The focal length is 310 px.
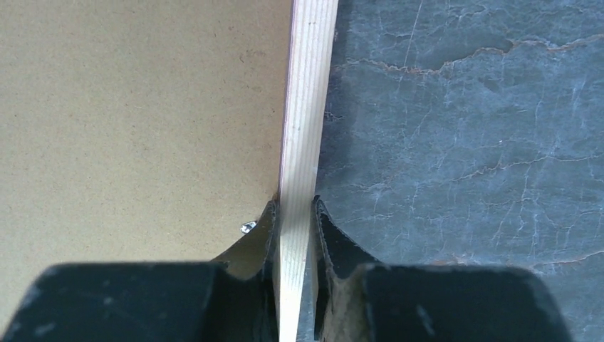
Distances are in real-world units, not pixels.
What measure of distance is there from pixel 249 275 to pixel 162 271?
3.2 centimetres

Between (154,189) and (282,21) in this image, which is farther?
(154,189)

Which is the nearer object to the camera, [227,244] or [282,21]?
[282,21]

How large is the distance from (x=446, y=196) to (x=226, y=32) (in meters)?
0.135

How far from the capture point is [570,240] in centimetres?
17.7

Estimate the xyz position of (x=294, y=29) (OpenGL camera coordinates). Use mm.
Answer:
(-2, 55, -119)

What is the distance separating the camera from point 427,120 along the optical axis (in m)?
0.146

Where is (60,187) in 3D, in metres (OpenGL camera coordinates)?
(-0.124, -0.008, -0.158)

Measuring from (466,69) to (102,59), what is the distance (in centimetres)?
16.1

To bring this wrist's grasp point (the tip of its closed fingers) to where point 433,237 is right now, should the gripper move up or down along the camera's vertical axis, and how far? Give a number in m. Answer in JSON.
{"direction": "down", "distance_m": 0.021}

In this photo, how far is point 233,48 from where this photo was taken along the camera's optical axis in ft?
0.431

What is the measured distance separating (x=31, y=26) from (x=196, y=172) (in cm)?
9.0

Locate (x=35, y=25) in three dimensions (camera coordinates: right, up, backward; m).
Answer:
(-0.110, 0.061, -0.127)

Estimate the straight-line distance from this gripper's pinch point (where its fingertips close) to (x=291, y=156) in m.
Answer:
0.029

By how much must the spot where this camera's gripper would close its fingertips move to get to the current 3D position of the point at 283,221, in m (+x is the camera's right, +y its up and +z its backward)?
(-0.006, -0.006, 0.006)

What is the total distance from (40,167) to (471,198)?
0.732 ft

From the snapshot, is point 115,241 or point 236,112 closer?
point 236,112

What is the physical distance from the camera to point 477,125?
147 mm

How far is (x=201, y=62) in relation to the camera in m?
0.133

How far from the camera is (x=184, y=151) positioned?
0.493 feet

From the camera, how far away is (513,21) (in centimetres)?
12.9

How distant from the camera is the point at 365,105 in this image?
0.469 ft

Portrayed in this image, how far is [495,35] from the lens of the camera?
0.131m

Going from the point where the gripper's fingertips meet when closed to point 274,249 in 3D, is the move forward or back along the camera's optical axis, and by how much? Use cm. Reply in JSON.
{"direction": "back", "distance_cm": 5.9}
